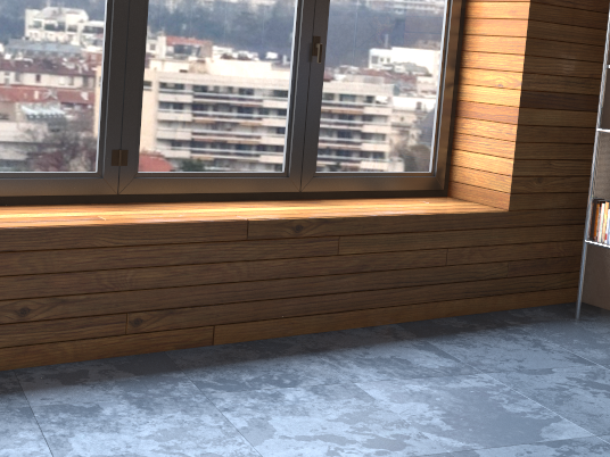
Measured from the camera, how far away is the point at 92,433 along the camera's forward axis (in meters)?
3.23

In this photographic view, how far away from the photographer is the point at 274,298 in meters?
4.41

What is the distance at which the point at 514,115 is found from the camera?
5.09 m

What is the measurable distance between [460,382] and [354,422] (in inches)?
27.1

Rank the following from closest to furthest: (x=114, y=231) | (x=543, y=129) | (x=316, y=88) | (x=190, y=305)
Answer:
(x=114, y=231) < (x=190, y=305) < (x=316, y=88) < (x=543, y=129)

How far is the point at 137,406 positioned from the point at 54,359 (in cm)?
54

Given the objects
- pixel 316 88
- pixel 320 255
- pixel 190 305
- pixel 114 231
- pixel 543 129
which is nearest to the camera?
pixel 114 231

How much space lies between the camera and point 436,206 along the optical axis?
5.11 metres

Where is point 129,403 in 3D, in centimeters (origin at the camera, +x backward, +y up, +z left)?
(-353, -60, 60)

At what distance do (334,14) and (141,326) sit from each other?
1.83 m

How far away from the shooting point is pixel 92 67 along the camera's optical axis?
4234mm

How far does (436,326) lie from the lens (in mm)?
4843

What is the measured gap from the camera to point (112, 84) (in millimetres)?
4275

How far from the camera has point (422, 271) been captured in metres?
4.88

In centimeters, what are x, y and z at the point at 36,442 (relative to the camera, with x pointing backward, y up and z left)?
(-313, -65, 81)

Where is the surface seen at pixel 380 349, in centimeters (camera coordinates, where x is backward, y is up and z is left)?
(-439, -52, -33)

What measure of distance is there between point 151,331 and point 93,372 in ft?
1.13

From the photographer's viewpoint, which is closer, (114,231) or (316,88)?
(114,231)

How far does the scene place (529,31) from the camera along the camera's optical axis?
5015 millimetres

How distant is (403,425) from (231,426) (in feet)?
1.95

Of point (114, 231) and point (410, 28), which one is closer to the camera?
point (114, 231)

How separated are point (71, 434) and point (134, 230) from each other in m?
0.98

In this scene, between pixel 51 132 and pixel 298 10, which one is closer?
pixel 51 132
